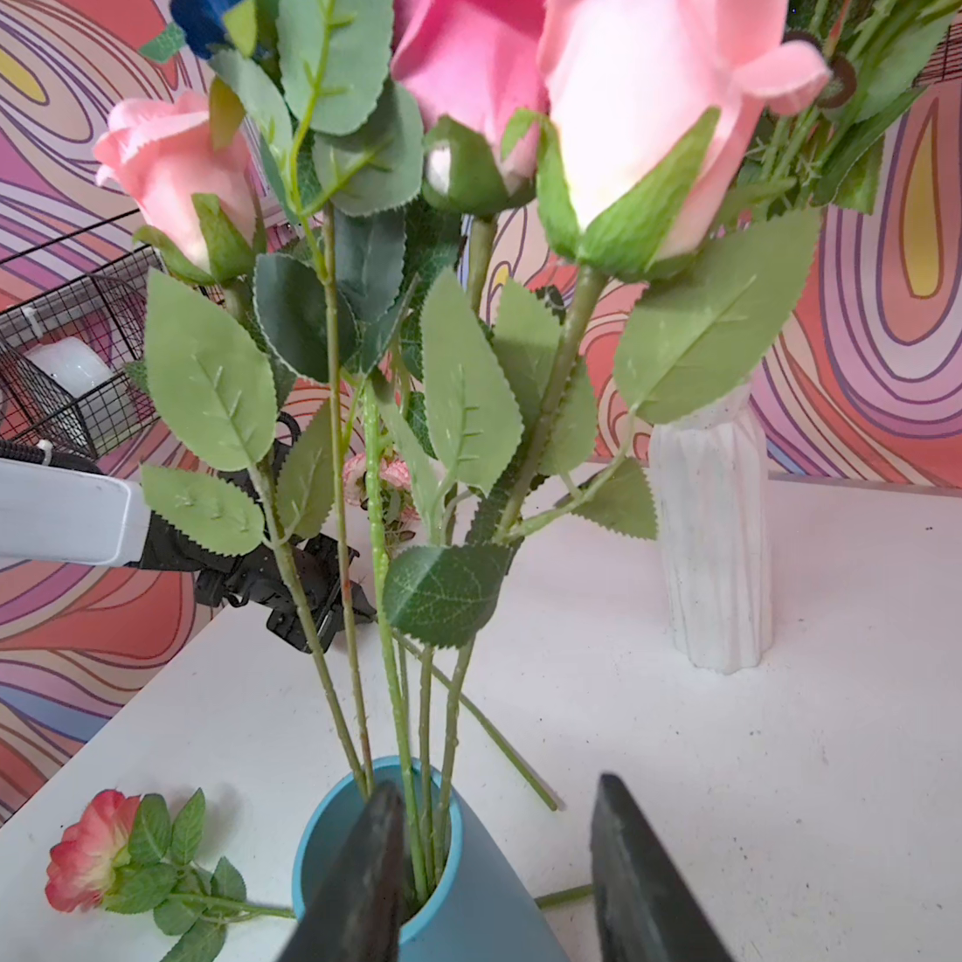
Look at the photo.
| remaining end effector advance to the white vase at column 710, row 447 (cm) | 30 |
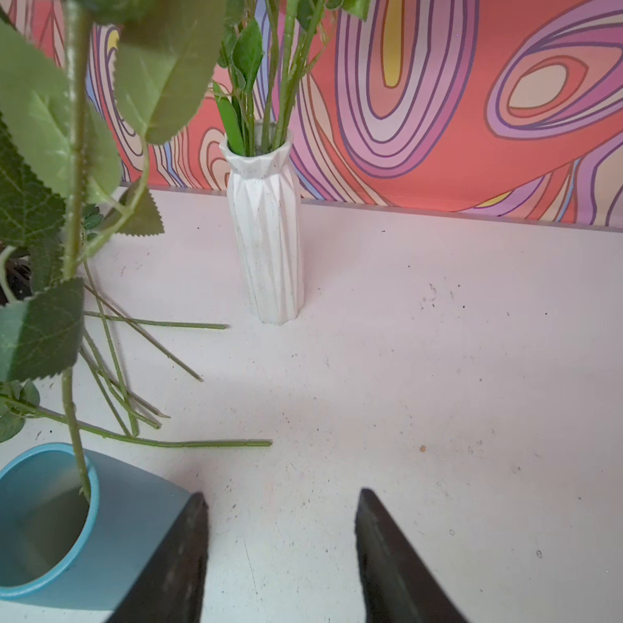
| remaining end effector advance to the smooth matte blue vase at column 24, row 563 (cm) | 6 |
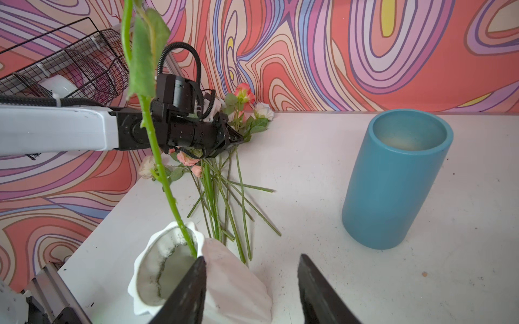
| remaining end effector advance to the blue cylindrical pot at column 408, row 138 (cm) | 15 |
